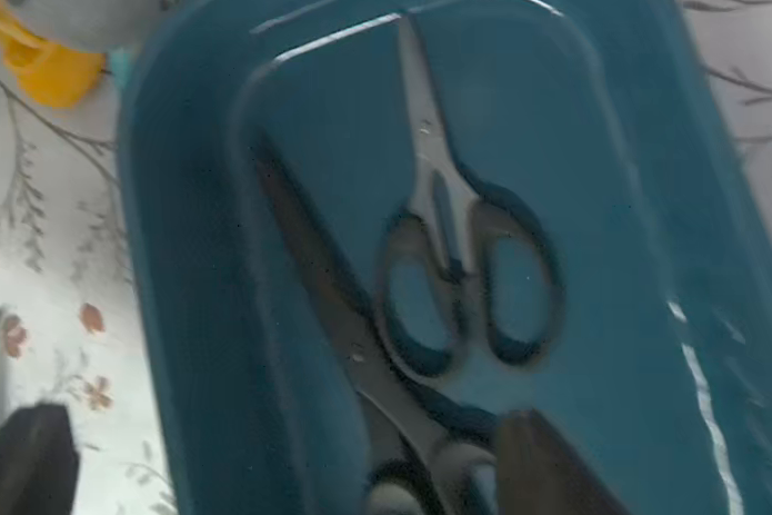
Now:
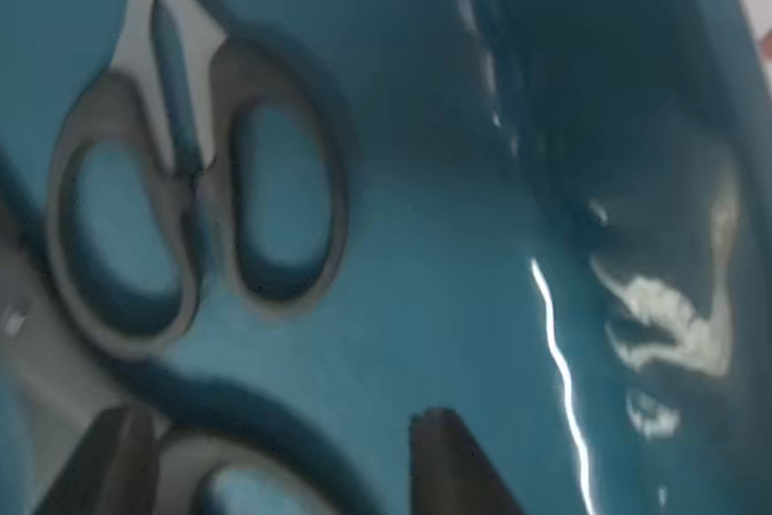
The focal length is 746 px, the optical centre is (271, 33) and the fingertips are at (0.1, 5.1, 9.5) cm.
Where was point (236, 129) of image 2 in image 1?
[485, 253]
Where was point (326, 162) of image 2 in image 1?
[545, 276]
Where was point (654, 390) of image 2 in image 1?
out of view
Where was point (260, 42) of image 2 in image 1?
[499, 201]
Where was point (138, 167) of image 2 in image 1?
[426, 272]
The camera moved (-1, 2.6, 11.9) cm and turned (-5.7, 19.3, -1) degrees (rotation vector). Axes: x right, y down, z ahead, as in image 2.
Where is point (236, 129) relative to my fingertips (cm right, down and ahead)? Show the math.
Same point in image 1: (485, 253)
Lens distortion: small, but non-square pixels can throw off triangulation
Depth by eye ≈ 16.0 cm
Right of the camera ≈ -0.8 cm
Down from the camera ≈ 1.9 cm
From the fingertips = (right, down, depth) - fingertips = (-0.8, 1.9, 16.0) - (0.1, 5.1, 9.5) = (-0.9, -3.2, 6.5) cm
Would the fingertips close on that exact spot? no
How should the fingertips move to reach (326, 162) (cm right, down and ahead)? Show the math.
Same point in image 1: (545, 276)
Lens distortion: small
With the camera's turn undone = (545, 276) rotated by (5.7, -19.3, 1) degrees = (275, 186)
Disparity in x = 275 - 326 = -51 px
Pixels from centre = 275 - 271 = 4 px
Depth = (focal length · move right - pixels from centre · move ahead) / disparity = (746 · (-1) - 4 · 11.9) / (-51) = (-746 - 47.6) / (-51) = -793.6 / (-51) = 15.6 cm
Right of the camera ≈ 1.1 cm
Down from the camera ≈ 2.5 cm
From the fingertips = (right, down, depth) - fingertips = (1.1, 2.5, 15.6) - (0.1, 5.1, 9.5) = (1.0, -2.6, 6.1) cm
Would the fingertips close on that exact spot? no
